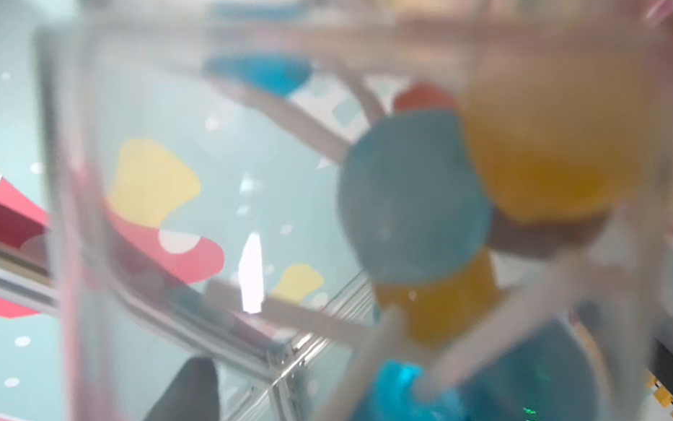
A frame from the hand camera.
Input: the spot at pixel column 0, row 227 or the spot at pixel column 531, row 373 nearer to camera
Output: The spot at pixel column 531, row 373.
Input: Okay, the spot at pixel column 255, row 284 versus the spot at pixel column 185, row 359: which one's closer to the camera?
Output: The spot at pixel column 185, row 359.
Input: Estimate the camera's range to the spot at pixel column 459, row 402.
Output: 0.088 meters.
Input: Compute the depth of the spot at pixel column 29, row 92 in camera coordinates.
Output: 0.412 meters.
Input: How far off is the spot at pixel column 185, row 359 from the spot at pixel column 459, row 402?
Output: 0.058 meters.
Input: How far apart, point to point, are the spot at pixel column 0, row 227 and the spot at pixel column 531, row 373?
Output: 0.525 meters.
